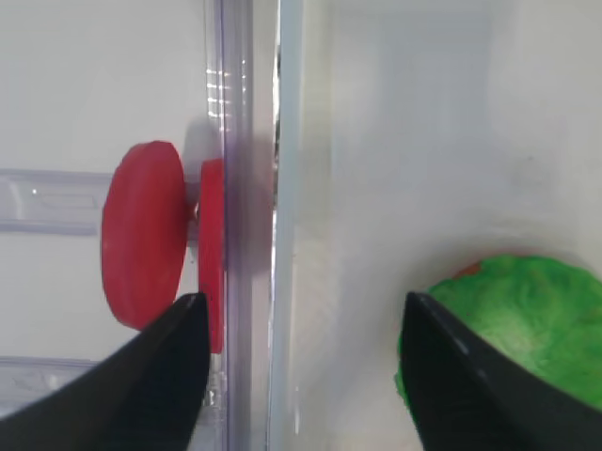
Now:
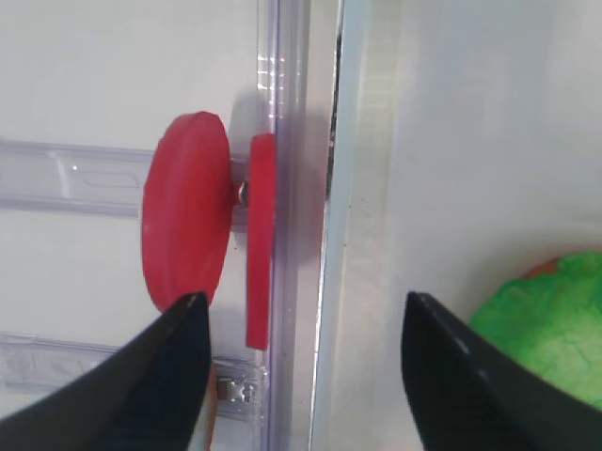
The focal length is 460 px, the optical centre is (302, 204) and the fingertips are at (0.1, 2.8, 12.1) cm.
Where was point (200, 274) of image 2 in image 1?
[158, 287]
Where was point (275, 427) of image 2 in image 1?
[234, 428]
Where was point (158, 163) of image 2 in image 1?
[116, 187]
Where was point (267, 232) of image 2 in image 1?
[218, 247]
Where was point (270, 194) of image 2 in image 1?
[219, 212]
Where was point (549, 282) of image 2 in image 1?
[472, 282]
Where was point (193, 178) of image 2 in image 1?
[149, 200]
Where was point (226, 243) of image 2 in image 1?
[182, 257]
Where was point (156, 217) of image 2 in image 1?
[115, 236]
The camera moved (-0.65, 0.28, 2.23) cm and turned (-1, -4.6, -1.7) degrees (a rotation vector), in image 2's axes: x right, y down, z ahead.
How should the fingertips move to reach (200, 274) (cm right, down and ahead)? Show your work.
Same point in image 1: (158, 287)
Lens distortion: small
Without the rotation = (158, 287) rotated by (1, 4.6, 1.7) degrees = (196, 273)
Shift in x = 196 - 200 = -4 px, too small to triangulate
Depth ≈ 17.7 cm
Right of the camera = (x - centre x) * depth / focal length = (200 - 302) * 17.7 / 460 = -3.9 cm
Down from the camera = (y - centre y) * depth / focal length = (274 - 204) * 17.7 / 460 = 2.7 cm
Offset = (right, down, depth) - fingertips = (-3.9, 2.7, 17.7) - (0.1, 2.8, 12.1) = (-4.0, -0.1, 5.6) cm
Between the fingers? no
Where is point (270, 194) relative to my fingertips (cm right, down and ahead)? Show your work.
Same point in image 1: (219, 212)
Lens distortion: small
Without the rotation = (219, 212) rotated by (1, 4.6, 1.7) degrees = (257, 202)
Shift in x = 257 - 270 = -13 px
Pixels from centre = 257 - 302 = -45 px
Depth = (focal length * move right - pixels from centre * move ahead) / shift = (460 * (-0.65) - (-45) * 2.23) / (-13) = (-299 - (-100.35)) / (-13) = -198.65 / (-13) = 15.3 cm
Right of the camera = (x - centre x) * depth / focal length = (270 - 302) * 15.3 / 460 = -1.1 cm
Down from the camera = (y - centre y) * depth / focal length = (194 - 204) * 15.3 / 460 = -0.3 cm
Offset = (right, down, depth) - fingertips = (-1.1, -0.3, 15.3) - (0.1, 2.8, 12.1) = (-1.2, -3.1, 3.2) cm
Between the fingers? no
